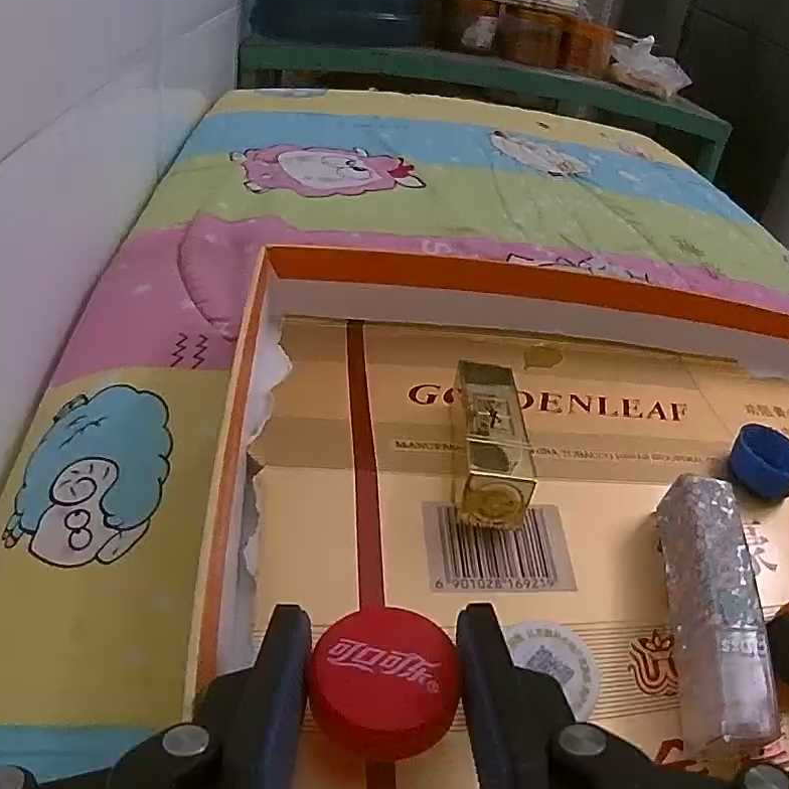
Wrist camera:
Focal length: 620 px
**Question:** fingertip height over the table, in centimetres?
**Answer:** 1.8 cm

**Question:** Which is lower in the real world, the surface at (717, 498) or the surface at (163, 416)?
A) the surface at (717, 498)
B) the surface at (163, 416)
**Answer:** B

